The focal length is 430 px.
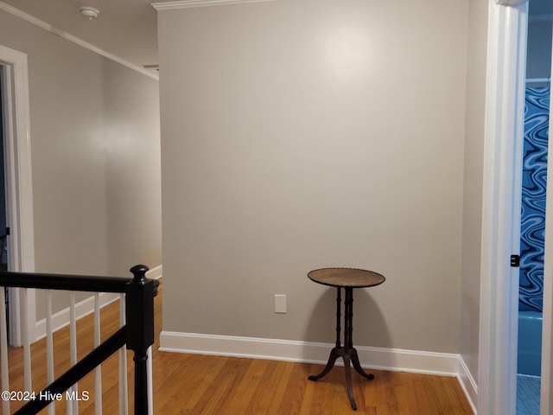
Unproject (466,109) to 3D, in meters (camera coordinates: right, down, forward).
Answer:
(1.16, -0.60, 2.63)

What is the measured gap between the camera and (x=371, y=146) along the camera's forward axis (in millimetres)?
2775

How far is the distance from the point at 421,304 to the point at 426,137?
1.07 m

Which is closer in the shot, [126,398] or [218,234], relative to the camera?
[126,398]

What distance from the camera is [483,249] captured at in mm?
2129

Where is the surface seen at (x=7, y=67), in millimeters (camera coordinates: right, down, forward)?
(-1929, -1007, 3082)

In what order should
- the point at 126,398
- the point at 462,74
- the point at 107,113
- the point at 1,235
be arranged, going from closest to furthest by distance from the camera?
the point at 126,398 < the point at 462,74 < the point at 1,235 < the point at 107,113

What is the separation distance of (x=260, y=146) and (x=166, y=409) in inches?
66.8

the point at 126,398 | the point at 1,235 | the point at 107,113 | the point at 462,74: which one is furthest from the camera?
the point at 107,113

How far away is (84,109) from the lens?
12.6 ft

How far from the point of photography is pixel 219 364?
2.90m

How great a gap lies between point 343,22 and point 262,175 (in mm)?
1115

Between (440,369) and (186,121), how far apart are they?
2.37 m

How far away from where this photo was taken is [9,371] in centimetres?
282

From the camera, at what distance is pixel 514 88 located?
1993 millimetres

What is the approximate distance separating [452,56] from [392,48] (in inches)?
14.3

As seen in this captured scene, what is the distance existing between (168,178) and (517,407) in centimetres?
258

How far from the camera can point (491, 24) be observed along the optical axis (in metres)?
2.06

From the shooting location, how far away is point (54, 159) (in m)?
3.52

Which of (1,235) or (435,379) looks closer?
(435,379)

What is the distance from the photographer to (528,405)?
240 centimetres

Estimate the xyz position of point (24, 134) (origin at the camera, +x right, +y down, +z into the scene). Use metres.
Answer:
(-1.87, -0.54, 3.19)

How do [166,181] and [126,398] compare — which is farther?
[166,181]
